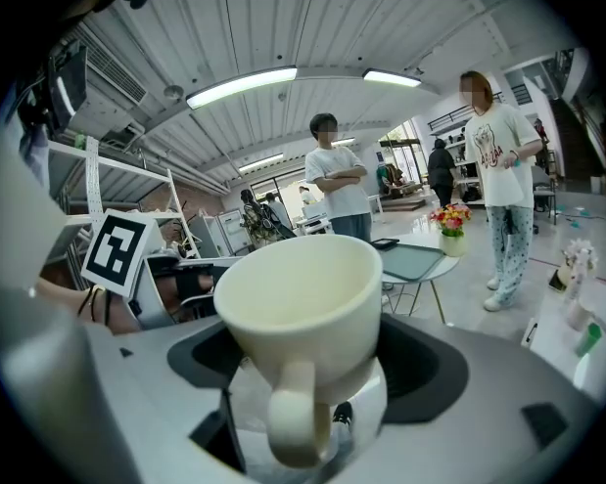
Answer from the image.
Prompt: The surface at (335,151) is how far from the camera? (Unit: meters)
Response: I'd estimate 1.02 m.

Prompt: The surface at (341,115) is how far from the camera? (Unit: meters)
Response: I'd estimate 2.74 m.

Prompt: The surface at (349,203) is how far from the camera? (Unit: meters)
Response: I'd estimate 1.03 m.

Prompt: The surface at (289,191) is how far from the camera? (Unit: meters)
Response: I'd estimate 4.20 m.

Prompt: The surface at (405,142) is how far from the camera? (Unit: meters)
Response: I'd estimate 4.06 m.

